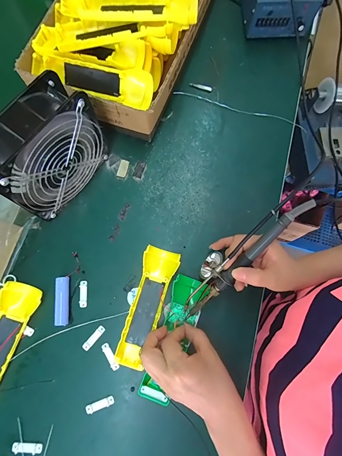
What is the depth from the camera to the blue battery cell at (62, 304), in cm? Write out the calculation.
Edge pixels: (62, 276), (61, 326)
Actual size parallel to the image plane ≈ 7.0 cm
Size in the image = sqrt((62 - 61)^2 + (326 - 276)^2) = 50 px
Focal length ≈ 260 px
Depth = focal length * actual size / size in the image = 260 * 7.0 / 50 = 36.4 cm
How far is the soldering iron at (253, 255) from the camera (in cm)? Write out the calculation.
Edge pixels: (187, 315), (313, 199)
Actual size parallel to the image plane ≈ 21.1 cm
Size in the image = sqrt((313 - 187)^2 + (315 - 199)^2) = 171 px
Depth = focal length * actual size / size in the image = 260 * 21.1 / 171 = 32.1 cm
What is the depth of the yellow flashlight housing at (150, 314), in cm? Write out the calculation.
Edge pixels: (164, 249), (128, 367)
Actual size parallel to the image plane ≈ 17.5 cm
Size in the image = sqrt((164 - 128)^2 + (367 - 249)^2) = 123 px
Depth = focal length * actual size / size in the image = 260 * 17.5 / 123 = 37.0 cm
